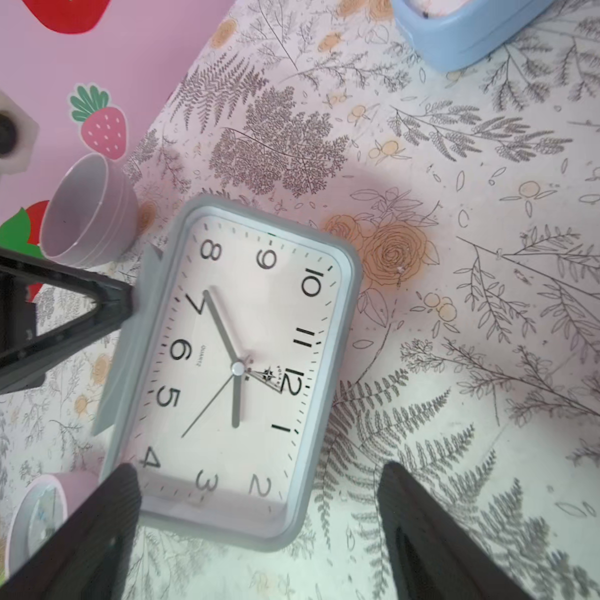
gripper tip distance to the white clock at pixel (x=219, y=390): 6.4cm
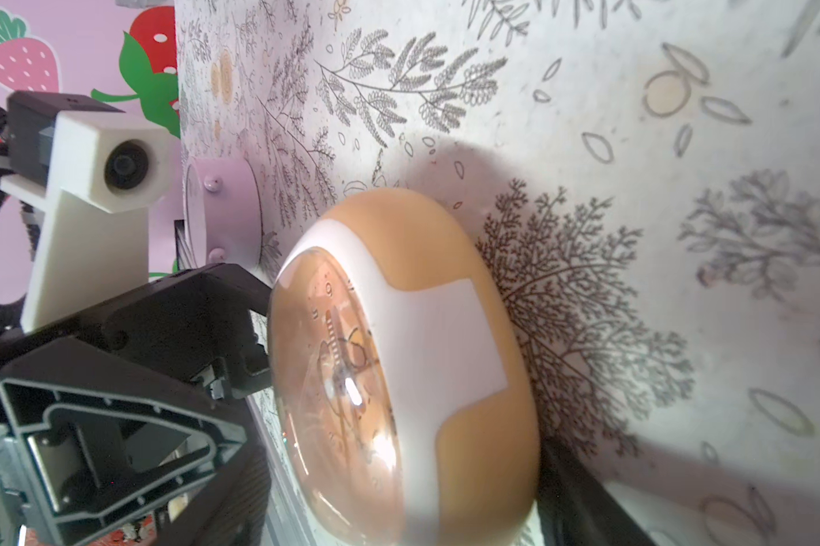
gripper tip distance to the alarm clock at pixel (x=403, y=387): 3.0cm
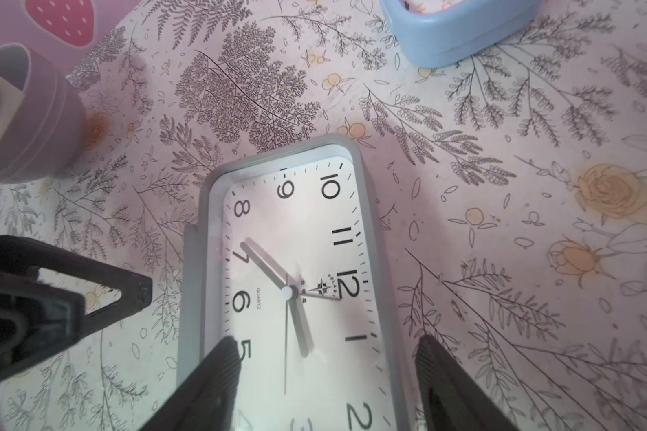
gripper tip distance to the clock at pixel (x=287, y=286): 5.5cm
